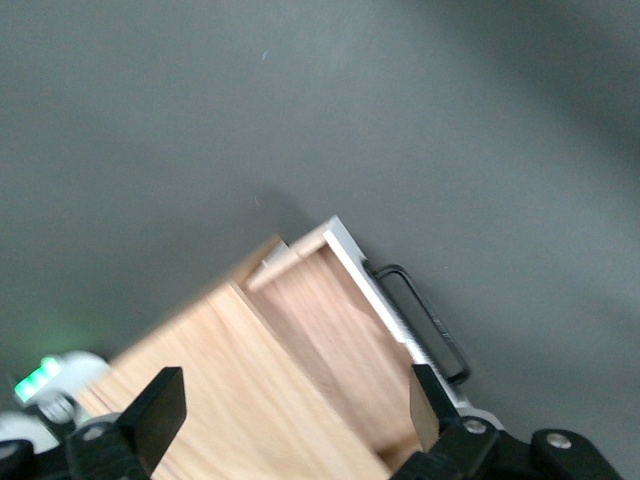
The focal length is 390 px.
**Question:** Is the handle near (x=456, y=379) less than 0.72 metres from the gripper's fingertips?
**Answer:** yes

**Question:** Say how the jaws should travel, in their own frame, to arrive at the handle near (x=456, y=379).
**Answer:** right by 0.164 metres, down by 0.119 metres and forward by 0.273 metres

